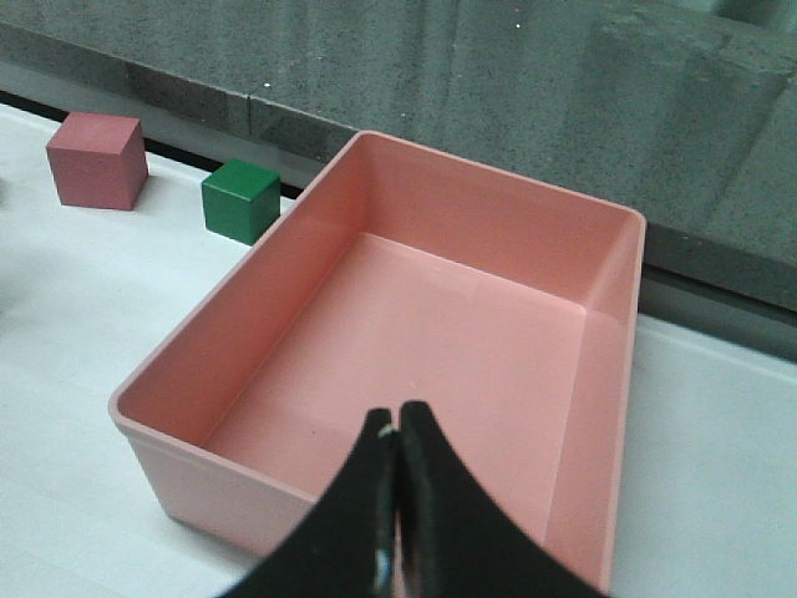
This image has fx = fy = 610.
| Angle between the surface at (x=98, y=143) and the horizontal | 3 deg |
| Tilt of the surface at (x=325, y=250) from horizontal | 86 deg |
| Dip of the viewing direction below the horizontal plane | 43 deg |
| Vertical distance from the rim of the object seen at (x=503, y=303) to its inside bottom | 3.7 inches |
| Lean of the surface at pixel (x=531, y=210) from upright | 2 deg |
